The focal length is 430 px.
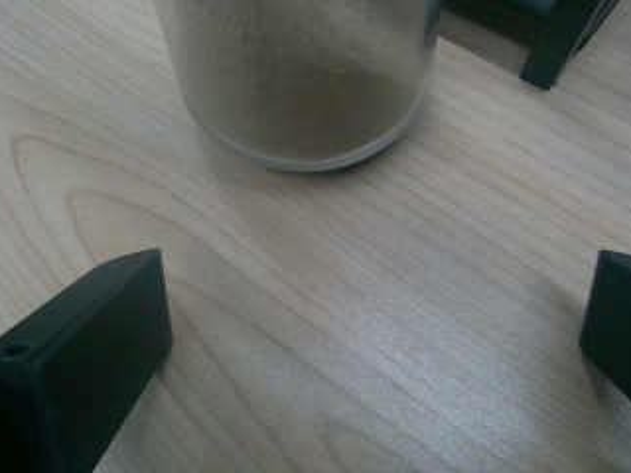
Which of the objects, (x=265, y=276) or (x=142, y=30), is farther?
(x=142, y=30)

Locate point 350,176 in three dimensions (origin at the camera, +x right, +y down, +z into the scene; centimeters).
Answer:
(0.7, -1.3, 9.0)

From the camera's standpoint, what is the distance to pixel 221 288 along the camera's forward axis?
8.1 centimetres

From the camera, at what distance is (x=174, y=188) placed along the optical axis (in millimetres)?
91

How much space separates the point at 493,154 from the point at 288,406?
66 millimetres

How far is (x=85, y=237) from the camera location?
0.284ft

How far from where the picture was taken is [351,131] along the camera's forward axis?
7.6 centimetres

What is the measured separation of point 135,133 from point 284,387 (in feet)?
0.214

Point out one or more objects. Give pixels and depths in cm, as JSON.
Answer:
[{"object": "jar", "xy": [300, 81], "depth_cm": 6.4}]

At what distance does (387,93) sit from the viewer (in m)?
0.073

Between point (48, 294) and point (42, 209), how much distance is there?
1.9 cm

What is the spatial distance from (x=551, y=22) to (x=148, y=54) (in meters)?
0.093

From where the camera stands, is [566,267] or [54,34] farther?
[54,34]

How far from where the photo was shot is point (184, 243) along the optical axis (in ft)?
0.280

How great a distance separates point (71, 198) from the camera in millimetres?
91

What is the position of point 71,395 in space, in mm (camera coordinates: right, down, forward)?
(-25, 16, 45)

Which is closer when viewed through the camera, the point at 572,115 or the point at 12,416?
the point at 12,416

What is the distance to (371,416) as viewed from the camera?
0.229ft
